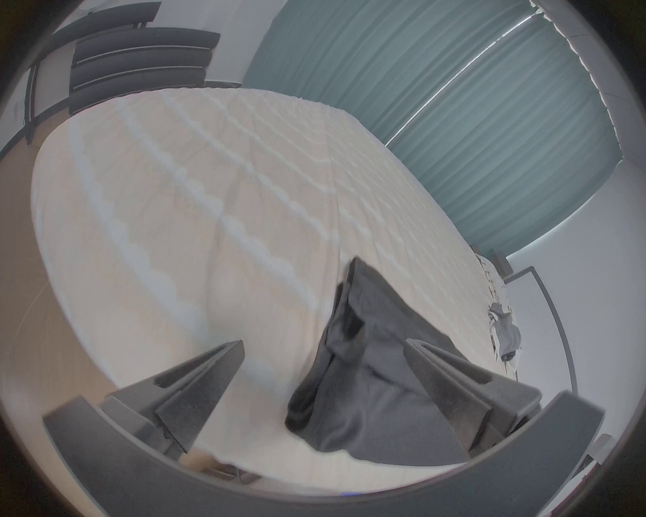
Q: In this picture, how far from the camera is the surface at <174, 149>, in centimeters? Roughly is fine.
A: ~14 cm
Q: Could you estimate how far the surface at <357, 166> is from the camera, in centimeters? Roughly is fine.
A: ~42 cm
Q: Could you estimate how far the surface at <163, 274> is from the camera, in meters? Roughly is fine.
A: ~0.09 m
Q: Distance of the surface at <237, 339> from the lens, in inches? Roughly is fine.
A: ~4 in
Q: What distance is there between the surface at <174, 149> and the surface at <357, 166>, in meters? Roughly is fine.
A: ~0.40 m
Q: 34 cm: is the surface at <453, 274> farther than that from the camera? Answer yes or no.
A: Yes
